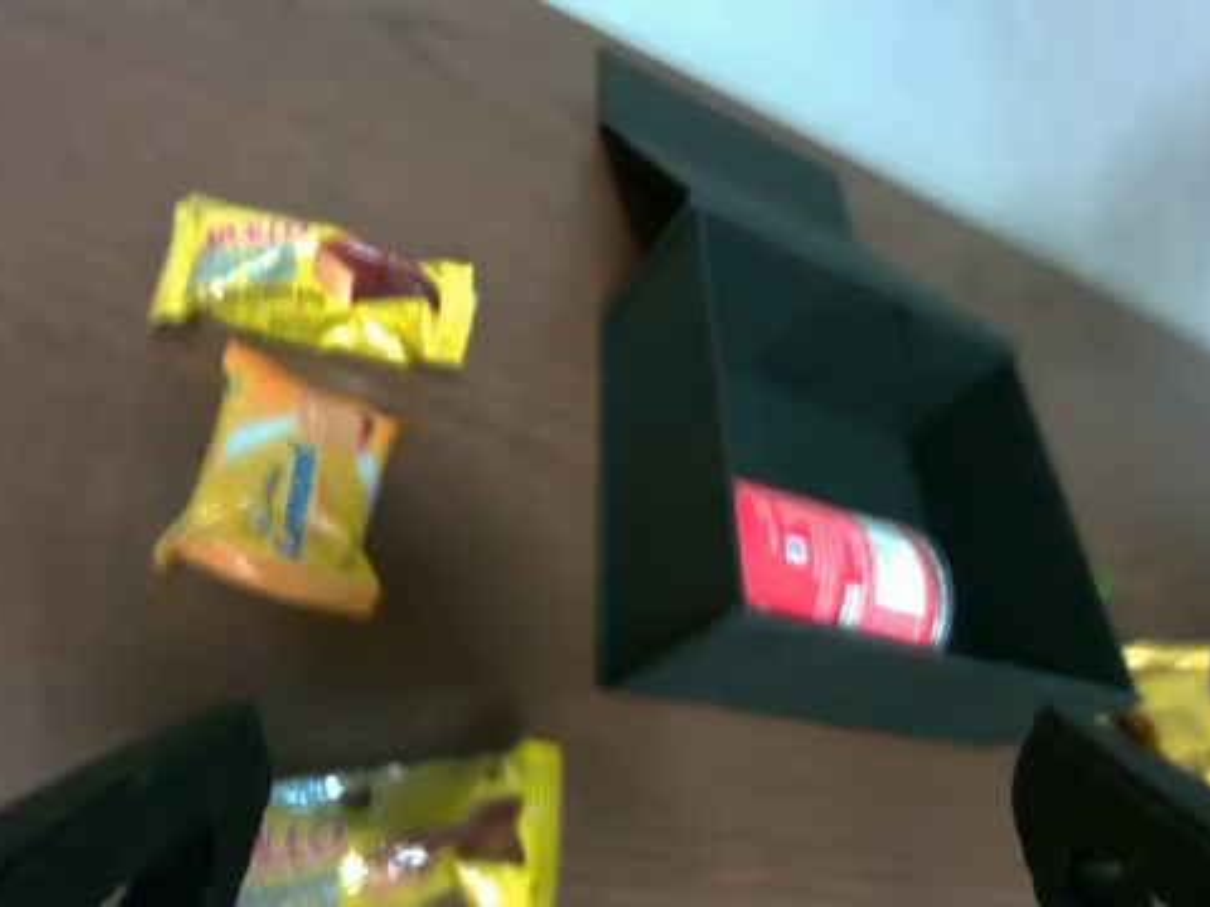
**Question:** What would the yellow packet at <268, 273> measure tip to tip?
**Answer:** 4.0 inches

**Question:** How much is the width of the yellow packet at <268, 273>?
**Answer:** 1.7 inches

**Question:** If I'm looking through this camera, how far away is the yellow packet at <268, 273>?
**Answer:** 10.7 inches

